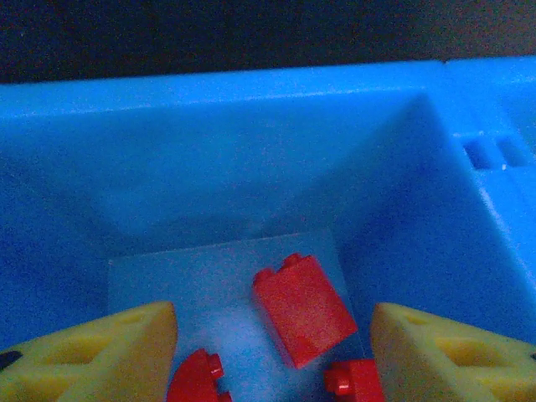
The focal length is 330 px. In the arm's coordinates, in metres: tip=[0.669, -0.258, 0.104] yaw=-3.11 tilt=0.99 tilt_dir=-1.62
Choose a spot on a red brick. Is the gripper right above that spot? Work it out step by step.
Red brick: pixel (304, 308)
Going straight down, the gripper lands at: (253, 346)
Gap right in the image ≈ 0.020 m
Gap up in the image ≈ 0.013 m
Image right, in the arm's axes = (cos(yaw), sin(yaw)) = (cos(-3.11), sin(-3.11)) = (-1.000, -0.032)
Image up, in the arm's axes = (-sin(yaw), cos(yaw)) = (0.032, -1.000)
Move = gap right × image right + gap up × image up = 0.020 × (-1.000, -0.032) + 0.013 × (0.032, -1.000) = (-0.020, -0.014) m
New position = tip + move = (0.669, -0.258) + (-0.020, -0.014) = (0.649, -0.272) m
Distance to move = √((-0.020)² + (-0.014)²) = 0.024 m
Lined up (within 0.02 m)? 0.024 ≥ 0.02, so no
